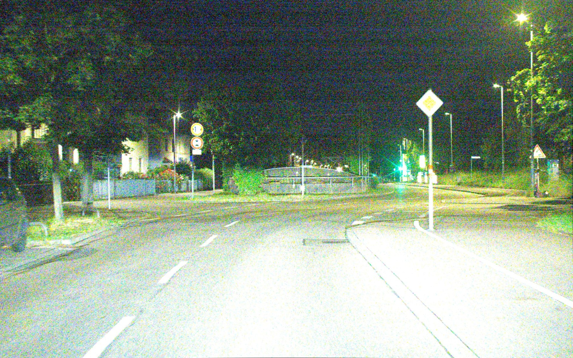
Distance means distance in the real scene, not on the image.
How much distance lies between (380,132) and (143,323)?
6305 cm

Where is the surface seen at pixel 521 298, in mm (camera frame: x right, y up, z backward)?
(2555, -1321, -11024)

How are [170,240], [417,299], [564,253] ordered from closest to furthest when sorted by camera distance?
[417,299], [564,253], [170,240]

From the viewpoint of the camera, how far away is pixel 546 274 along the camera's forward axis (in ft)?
43.3

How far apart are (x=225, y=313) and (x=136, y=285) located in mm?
2783

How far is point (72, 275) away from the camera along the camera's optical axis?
47.1ft

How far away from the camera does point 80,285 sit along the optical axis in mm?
12965

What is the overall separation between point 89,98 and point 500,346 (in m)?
17.4

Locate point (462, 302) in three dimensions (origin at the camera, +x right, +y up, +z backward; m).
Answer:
(1.88, -1.34, -10.79)

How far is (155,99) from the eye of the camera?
35858 millimetres

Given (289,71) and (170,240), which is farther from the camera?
(289,71)

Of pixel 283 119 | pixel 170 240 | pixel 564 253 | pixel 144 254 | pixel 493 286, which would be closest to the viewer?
pixel 493 286

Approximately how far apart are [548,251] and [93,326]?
8910mm

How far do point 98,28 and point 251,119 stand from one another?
29.9 meters

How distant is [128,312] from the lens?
402 inches

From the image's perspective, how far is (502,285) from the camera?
1207 cm

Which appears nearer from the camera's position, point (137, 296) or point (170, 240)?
point (137, 296)

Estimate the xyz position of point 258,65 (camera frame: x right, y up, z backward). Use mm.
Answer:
(-1293, 5494, -51548)

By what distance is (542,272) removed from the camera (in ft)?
43.6

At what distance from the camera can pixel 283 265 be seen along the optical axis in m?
15.1

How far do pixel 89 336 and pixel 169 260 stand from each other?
709cm

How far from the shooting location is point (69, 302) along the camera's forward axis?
36.8 ft

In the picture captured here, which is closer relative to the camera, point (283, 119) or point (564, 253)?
point (564, 253)
